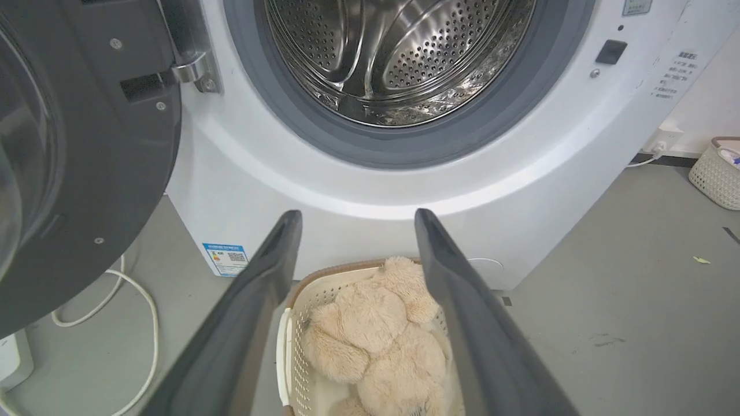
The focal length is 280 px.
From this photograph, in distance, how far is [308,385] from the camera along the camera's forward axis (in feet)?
1.462

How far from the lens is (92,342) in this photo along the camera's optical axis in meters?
0.485

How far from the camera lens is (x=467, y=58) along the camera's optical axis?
62.5 cm

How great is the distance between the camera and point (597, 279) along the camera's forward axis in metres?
0.638

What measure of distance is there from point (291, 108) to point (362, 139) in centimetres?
10.3

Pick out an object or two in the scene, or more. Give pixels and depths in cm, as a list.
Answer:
- plush laundry (375, 335): 40.2 cm

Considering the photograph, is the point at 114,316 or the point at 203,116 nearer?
the point at 203,116

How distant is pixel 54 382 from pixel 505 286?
2.683ft

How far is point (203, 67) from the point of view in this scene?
0.277 meters

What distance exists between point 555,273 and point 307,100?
663mm

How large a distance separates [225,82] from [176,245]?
484 mm

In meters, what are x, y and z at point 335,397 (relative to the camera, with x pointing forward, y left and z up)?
(0.446, 0.046, -0.315)

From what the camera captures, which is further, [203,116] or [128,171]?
[203,116]

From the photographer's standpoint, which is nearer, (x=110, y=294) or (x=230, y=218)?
(x=230, y=218)

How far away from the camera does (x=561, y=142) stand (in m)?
0.335

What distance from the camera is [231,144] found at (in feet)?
1.138

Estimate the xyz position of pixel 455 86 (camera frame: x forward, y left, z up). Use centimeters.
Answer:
(62.7, -20.5, 25.7)

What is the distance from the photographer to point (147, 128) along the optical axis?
0.252 metres
